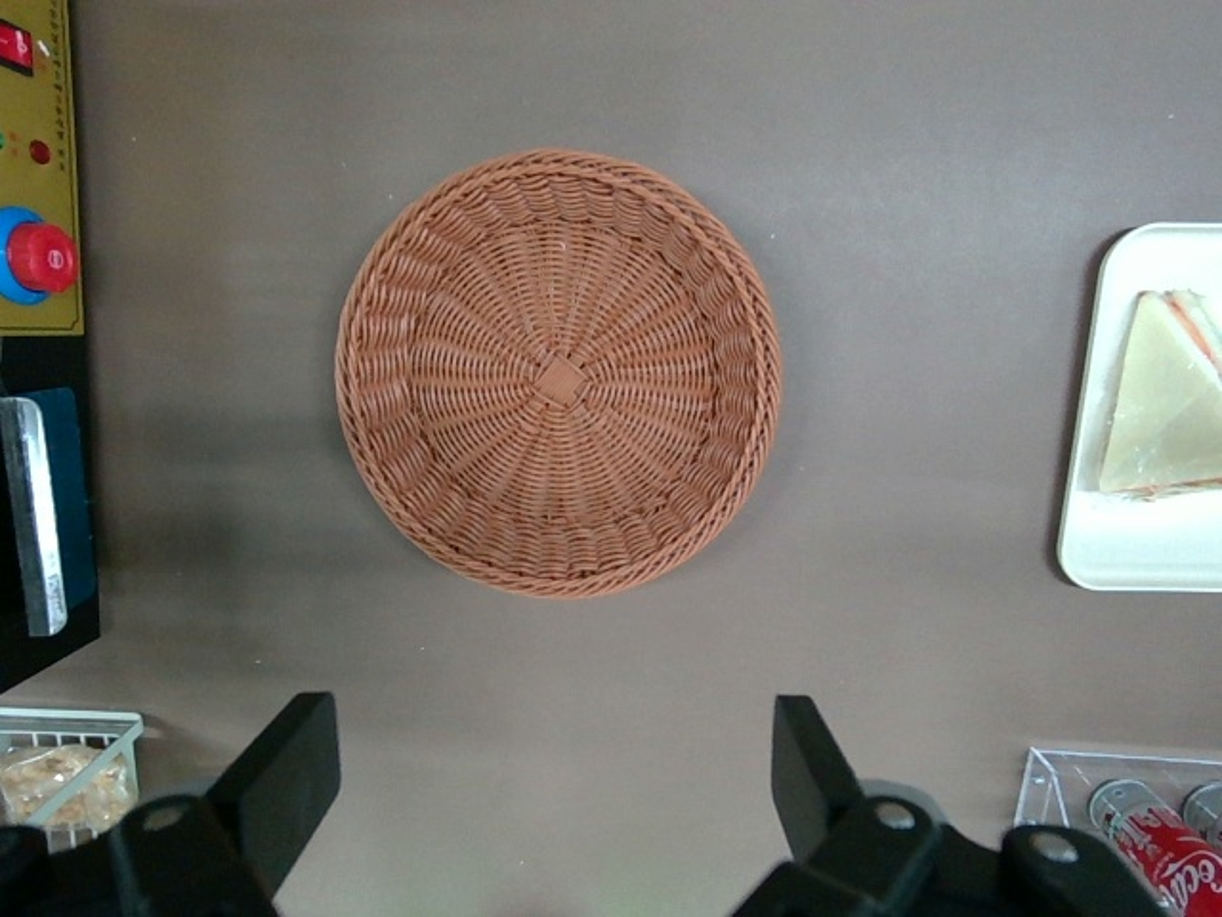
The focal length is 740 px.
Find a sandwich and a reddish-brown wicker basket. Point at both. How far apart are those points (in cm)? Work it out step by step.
Sandwich: pixel (1159, 400), depth ~ 51.2 cm
Reddish-brown wicker basket: pixel (560, 373), depth ~ 52.8 cm
Offset across the image ~ 41.8 cm
Depth offset = 52.8 - 51.2 = 1.6 cm
Straight-line distance = sqrt(offset across the image**2 + depth offset**2) = sqrt(41.8**2 + 1.6**2) = 41.8 cm
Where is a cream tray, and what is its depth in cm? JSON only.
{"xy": [1096, 554], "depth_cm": 55.6}
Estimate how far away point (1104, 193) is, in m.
0.505
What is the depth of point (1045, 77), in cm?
49.0
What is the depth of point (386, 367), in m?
0.517
